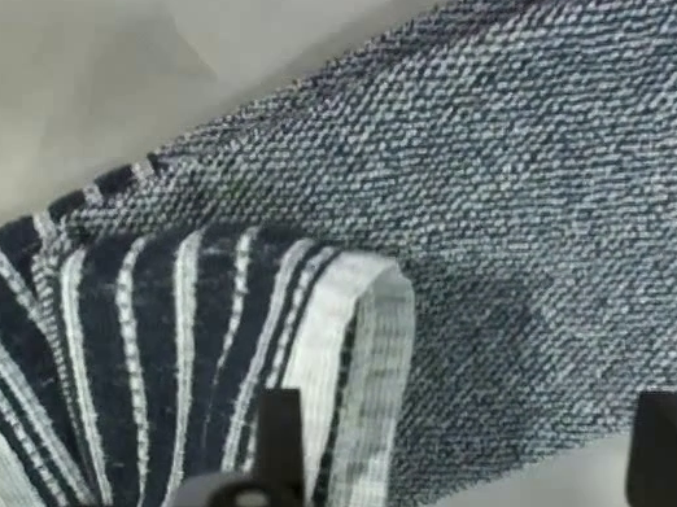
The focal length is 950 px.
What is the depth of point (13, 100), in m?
0.33
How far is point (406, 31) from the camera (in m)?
0.32
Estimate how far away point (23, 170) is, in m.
0.34
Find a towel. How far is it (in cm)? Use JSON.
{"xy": [501, 212], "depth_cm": 33.7}
